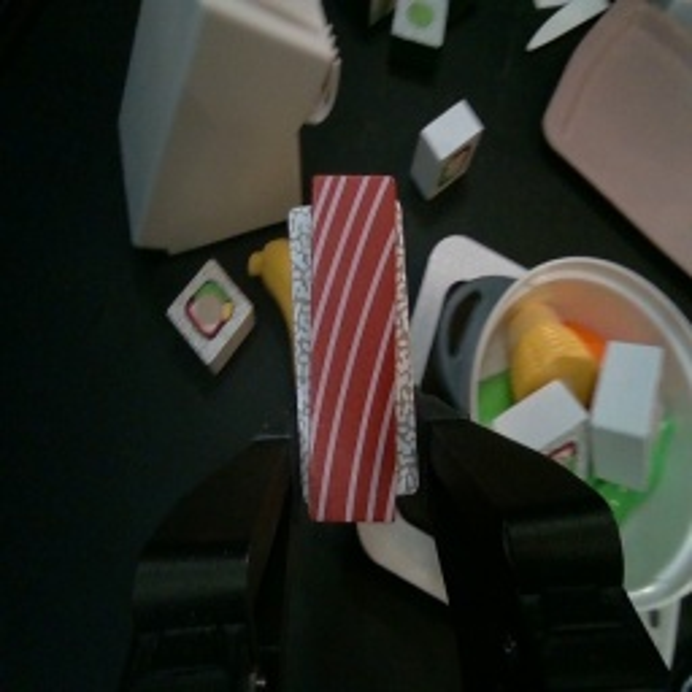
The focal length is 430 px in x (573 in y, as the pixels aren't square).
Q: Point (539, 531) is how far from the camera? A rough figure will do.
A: Approximately 7 cm.
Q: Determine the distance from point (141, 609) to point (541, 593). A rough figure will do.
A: Approximately 7 cm.
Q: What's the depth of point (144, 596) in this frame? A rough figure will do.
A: Approximately 7 cm.
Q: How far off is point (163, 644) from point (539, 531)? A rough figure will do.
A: Approximately 6 cm.
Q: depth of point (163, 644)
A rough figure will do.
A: Approximately 7 cm.
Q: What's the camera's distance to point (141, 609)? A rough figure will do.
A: Approximately 7 cm.
